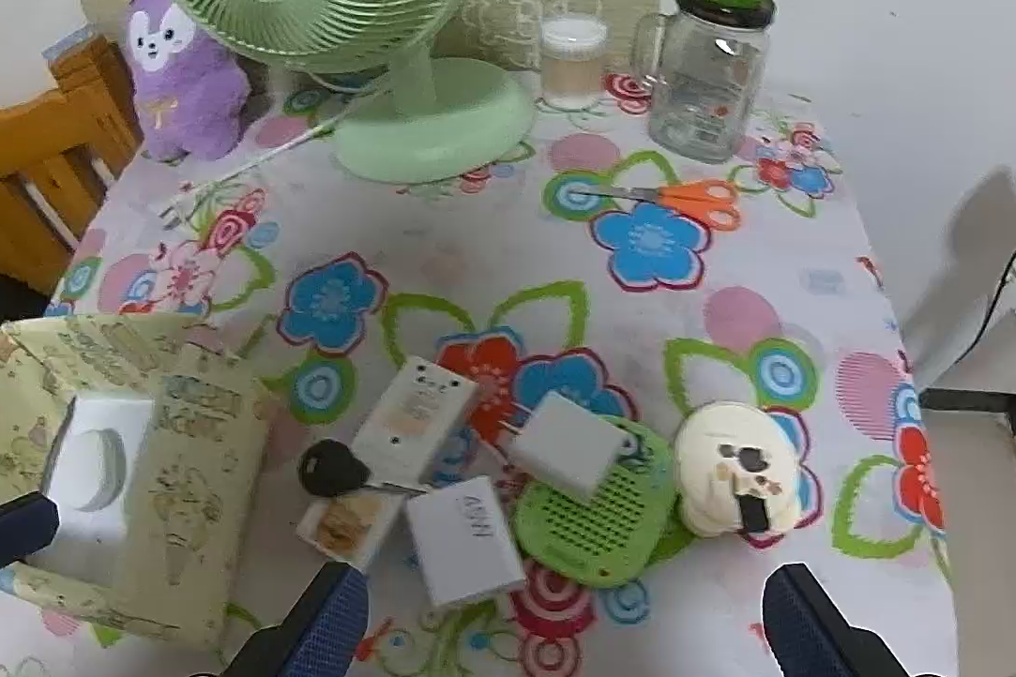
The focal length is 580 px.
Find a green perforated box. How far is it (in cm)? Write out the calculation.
Position in the image: (602, 543)
Endpoints: (563, 574), (635, 423)
Apparent size = √((635 − 563)² + (574 − 423)²) = 167 px
Physical size ≈ 9.1 cm
Depth = focal length × physical size ÷ apparent size = 580 × 9.1 ÷ 167 = 31.6 cm
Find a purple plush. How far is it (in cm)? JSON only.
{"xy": [190, 82], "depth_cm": 37.2}
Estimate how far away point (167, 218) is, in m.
0.407
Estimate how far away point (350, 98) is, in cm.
47.5
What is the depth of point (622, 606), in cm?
28.2
